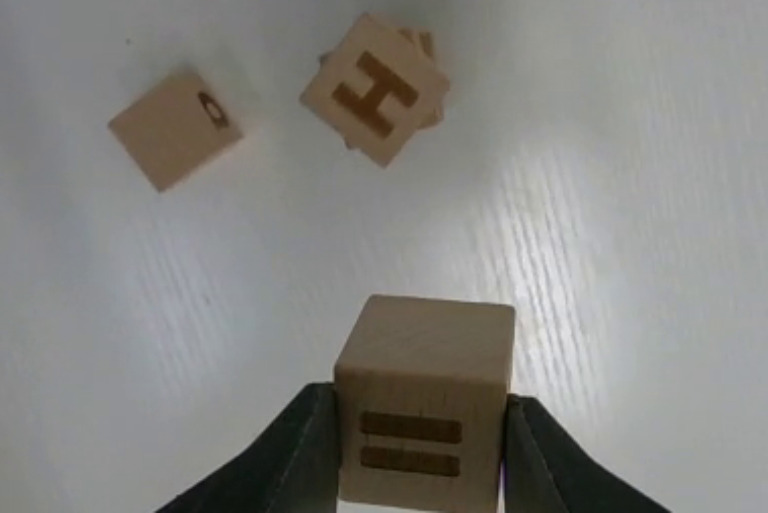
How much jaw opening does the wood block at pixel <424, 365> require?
~1 inch

